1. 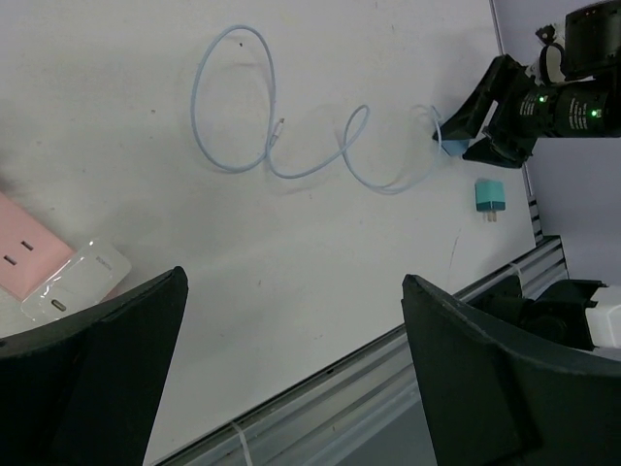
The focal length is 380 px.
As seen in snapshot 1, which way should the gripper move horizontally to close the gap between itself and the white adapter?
Left
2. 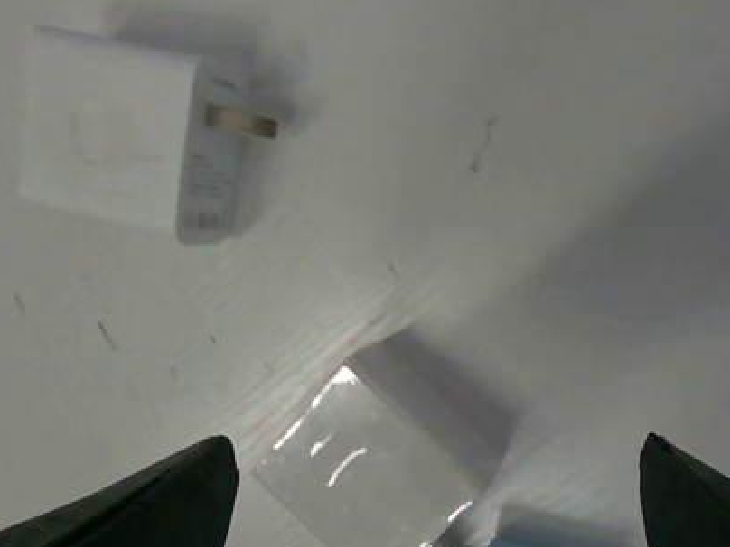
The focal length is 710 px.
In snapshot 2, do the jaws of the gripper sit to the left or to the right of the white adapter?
Right
